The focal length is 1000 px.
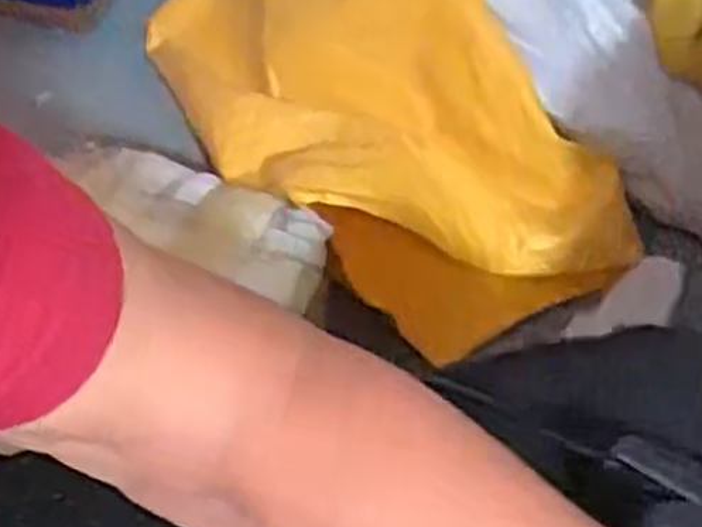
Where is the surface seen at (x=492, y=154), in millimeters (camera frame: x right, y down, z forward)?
(138, -106, 971)

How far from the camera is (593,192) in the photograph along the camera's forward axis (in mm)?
965

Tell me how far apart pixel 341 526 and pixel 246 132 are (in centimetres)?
74.8

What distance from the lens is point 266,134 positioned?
100.2 centimetres

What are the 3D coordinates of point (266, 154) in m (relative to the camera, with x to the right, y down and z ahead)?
(-0.083, -0.109, 1.004)

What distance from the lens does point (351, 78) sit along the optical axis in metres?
1.008

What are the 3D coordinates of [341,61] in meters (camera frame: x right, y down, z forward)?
(-0.009, -0.204, 1.012)

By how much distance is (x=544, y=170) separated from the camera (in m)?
0.969

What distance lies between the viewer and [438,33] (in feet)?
3.110

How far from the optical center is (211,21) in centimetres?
112.8

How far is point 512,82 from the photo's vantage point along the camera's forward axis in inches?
37.29

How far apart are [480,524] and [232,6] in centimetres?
89.7

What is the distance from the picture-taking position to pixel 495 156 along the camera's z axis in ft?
3.186

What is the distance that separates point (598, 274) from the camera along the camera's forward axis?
36.27 inches

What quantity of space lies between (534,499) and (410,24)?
72.7 cm

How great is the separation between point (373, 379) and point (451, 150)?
66.5 centimetres

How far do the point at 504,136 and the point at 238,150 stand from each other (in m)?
0.273
